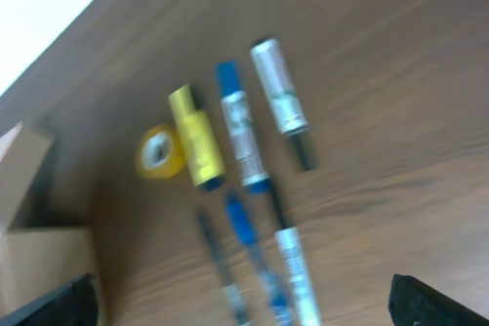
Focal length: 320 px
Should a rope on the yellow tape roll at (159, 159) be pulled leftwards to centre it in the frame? No.
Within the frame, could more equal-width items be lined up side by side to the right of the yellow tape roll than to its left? Yes.
